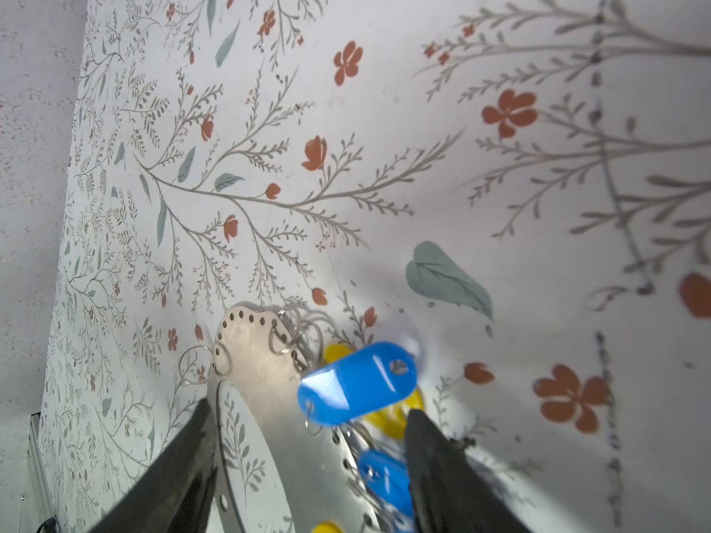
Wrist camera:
Approach-axis distance from fingertips to the blue tag at (370,380), please. Use a full sentence.
For the fingertips to be even with the blue tag at (370,380), the arm must advance 19 millimeters.

Lateral offset, tool tip to the blue tag at (370,380)? Use a full sentence.
With respect to the gripper tips, the lateral displacement of the blue tag at (370,380) is 23 millimeters right.

